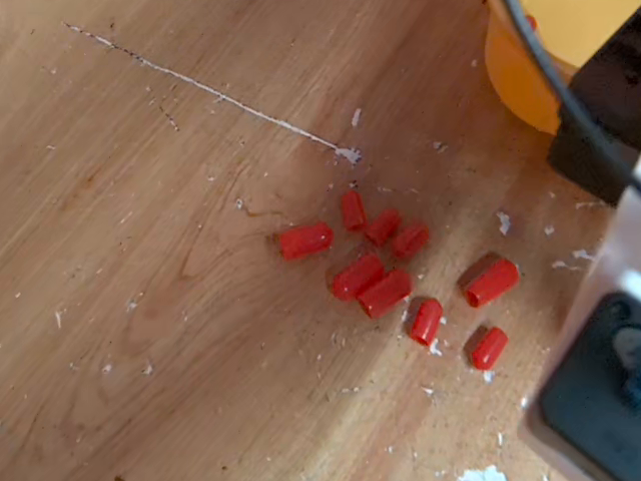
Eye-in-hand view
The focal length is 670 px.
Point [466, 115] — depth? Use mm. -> 333 millimetres
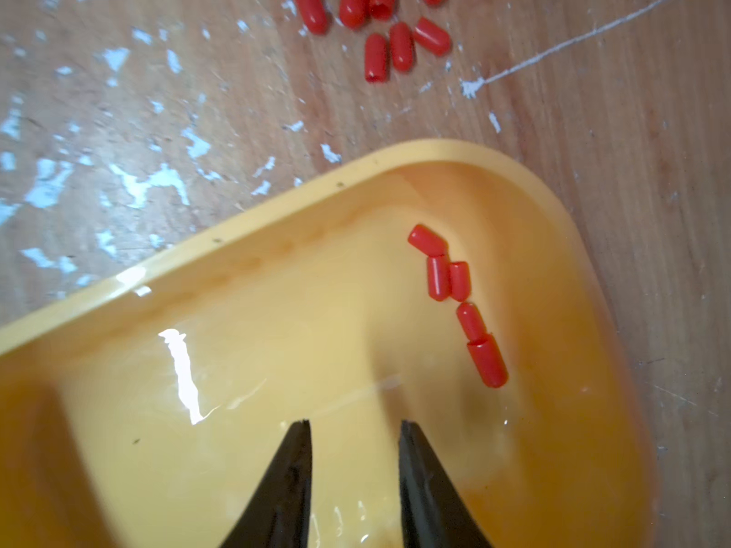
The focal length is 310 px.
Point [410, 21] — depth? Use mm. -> 147 millimetres
